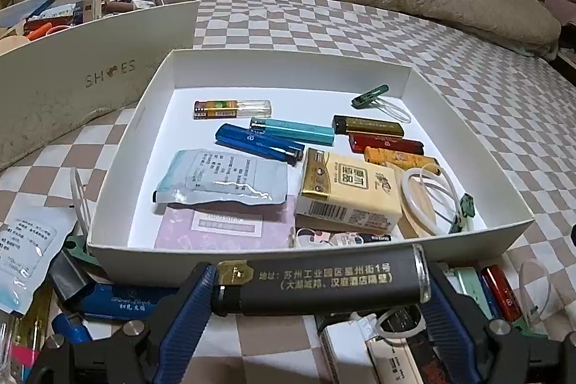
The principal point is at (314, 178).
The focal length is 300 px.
Query: Using the camera axes x right, y down, z forward, what are the x, y, z coordinates of the black lighter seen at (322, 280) in cm?
Result: (0.3, 3.3, 10.1)
